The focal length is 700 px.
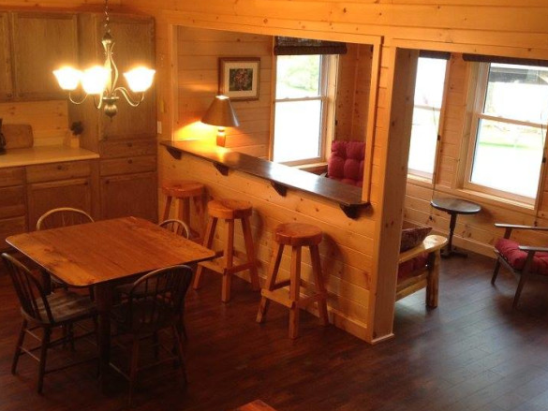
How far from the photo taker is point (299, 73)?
7.48 m

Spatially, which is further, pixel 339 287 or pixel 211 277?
pixel 211 277

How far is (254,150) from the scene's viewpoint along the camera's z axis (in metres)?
7.07

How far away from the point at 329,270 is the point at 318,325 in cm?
41

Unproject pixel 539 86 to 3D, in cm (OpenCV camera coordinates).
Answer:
(243, -109, 638)

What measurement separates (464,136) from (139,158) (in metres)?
3.17

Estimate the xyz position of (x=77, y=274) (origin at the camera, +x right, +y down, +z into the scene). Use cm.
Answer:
(-107, 38, 386)

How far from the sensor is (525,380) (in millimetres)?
4383

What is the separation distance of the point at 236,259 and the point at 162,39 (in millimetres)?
2135

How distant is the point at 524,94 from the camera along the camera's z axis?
256 inches

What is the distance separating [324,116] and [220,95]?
165cm

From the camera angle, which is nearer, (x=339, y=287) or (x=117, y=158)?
(x=339, y=287)

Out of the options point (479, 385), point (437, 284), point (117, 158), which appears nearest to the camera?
point (479, 385)

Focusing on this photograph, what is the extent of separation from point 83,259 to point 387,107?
6.83 ft

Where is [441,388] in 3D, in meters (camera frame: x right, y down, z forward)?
(1.02, 1.12, 4.23)

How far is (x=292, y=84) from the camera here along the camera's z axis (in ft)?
24.5

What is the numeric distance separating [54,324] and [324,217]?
6.59 ft

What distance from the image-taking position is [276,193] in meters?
5.46

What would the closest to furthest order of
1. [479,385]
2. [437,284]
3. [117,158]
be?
[479,385] < [437,284] < [117,158]

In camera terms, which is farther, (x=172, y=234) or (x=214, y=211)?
(x=214, y=211)

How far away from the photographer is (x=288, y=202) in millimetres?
5360

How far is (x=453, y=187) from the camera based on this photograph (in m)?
7.06

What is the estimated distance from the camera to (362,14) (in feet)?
14.8
